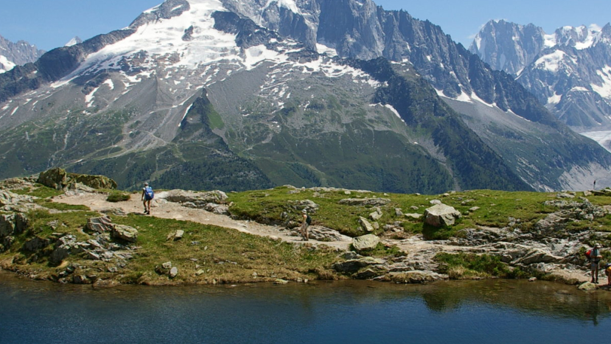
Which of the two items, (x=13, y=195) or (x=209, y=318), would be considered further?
(x=13, y=195)

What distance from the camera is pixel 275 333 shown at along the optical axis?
34.6 m

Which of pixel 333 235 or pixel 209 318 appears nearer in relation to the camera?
pixel 209 318

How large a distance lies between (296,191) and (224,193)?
999 cm

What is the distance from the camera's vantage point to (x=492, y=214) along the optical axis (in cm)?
5463

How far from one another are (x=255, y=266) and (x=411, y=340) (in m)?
19.0

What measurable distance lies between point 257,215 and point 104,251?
17.3m

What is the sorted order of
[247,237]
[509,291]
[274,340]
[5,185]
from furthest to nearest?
[5,185] > [247,237] > [509,291] > [274,340]

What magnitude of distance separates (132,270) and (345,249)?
2024cm

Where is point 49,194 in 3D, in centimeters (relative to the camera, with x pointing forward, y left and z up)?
(6652, 3326, -287)

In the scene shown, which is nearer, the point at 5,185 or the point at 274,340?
the point at 274,340

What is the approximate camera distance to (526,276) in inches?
1803

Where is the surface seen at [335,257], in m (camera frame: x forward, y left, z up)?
(48.75, -2.99, -8.32)

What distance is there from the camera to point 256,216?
59.2m

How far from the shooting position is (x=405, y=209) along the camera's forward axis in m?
59.6

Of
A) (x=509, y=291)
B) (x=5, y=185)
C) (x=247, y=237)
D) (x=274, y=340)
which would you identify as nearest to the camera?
(x=274, y=340)

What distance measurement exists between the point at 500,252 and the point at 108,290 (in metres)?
36.4

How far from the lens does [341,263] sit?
156ft

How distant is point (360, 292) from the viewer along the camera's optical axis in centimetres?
4274

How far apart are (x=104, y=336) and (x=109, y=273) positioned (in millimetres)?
13094

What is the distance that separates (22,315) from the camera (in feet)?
126

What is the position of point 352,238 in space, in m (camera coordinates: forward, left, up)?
(53.22, -5.09, -7.11)

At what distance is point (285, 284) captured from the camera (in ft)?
149
